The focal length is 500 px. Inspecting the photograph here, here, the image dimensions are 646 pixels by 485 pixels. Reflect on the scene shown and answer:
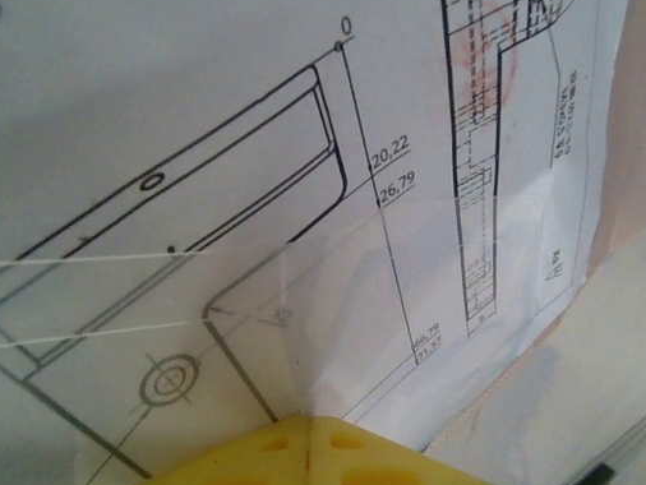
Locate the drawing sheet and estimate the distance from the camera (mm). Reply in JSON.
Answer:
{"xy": [210, 142], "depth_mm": 55}

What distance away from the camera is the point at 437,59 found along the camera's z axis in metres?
0.07

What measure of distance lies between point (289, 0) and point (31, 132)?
2.9 centimetres

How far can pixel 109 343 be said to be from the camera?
0.193 feet

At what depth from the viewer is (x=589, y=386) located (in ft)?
0.78

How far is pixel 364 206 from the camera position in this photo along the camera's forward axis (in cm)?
7.6

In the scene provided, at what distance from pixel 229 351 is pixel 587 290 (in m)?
0.14

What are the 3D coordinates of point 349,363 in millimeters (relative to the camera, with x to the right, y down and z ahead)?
(5, 22, 92)

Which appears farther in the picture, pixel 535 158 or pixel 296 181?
pixel 535 158

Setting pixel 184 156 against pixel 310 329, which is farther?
pixel 310 329

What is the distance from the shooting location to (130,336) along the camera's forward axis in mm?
60

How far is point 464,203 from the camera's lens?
0.09m

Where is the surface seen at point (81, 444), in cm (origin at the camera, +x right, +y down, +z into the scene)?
(-3.1, 2.6, 6.2)

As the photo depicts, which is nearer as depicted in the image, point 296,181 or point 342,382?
point 296,181

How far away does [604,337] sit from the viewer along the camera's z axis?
212 millimetres

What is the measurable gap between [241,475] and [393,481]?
2.2 cm

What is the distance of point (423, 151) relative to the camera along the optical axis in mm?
79

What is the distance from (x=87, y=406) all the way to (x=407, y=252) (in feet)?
0.18
